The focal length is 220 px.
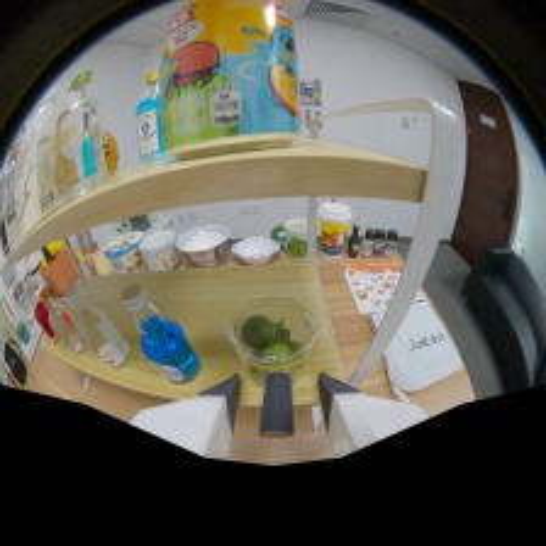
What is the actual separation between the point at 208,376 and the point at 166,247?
17.71 inches

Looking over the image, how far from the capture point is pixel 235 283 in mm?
273

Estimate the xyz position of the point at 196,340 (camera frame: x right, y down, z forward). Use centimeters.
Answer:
(-8.0, 6.8, 20.4)

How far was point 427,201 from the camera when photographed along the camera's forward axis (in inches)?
1.79

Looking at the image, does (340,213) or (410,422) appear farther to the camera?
(340,213)

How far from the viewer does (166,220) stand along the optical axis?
4.396ft

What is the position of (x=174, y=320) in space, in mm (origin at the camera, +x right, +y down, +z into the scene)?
(-115, 54, 225)

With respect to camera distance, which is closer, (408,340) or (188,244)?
(408,340)

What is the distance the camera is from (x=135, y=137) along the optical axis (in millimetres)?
1266

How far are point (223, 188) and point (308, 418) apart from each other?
1.066 ft

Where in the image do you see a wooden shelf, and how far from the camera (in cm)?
(232, 179), 4.8 cm

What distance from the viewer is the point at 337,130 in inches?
57.11

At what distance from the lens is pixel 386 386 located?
28.6 cm

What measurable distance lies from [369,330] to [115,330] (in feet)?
1.370

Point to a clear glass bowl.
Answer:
(276, 332)

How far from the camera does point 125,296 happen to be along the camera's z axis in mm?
114

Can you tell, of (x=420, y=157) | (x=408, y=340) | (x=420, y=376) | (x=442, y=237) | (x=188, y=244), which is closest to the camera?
(x=420, y=376)

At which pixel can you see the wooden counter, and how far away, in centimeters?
[208, 305], 24.3 centimeters

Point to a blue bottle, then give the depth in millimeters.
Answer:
(169, 344), 137 millimeters

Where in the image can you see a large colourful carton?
[232, 76]

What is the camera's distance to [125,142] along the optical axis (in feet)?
3.783

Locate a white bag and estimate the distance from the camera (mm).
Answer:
(425, 347), 311 mm

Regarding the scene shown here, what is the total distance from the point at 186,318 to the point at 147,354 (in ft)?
0.315
